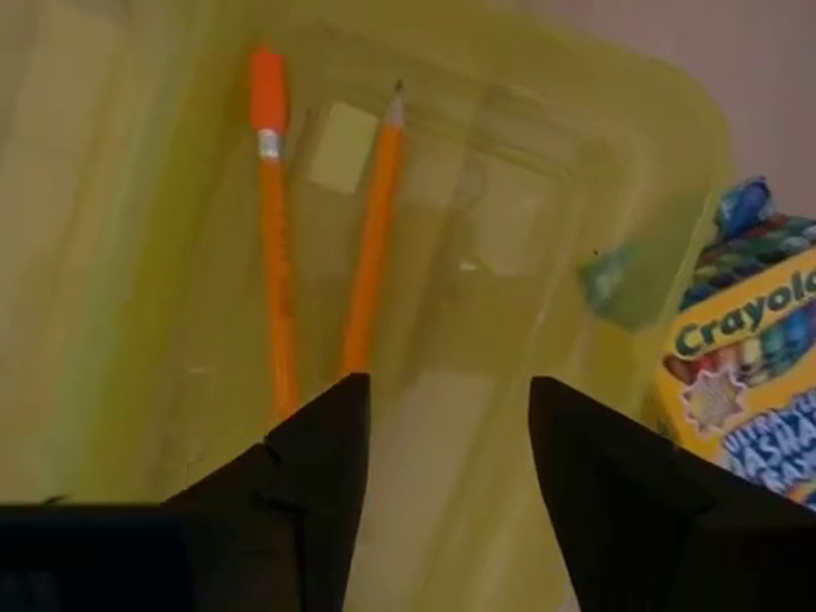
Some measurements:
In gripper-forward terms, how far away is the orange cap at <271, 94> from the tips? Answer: around 2.8 inches
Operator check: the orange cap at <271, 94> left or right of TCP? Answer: left
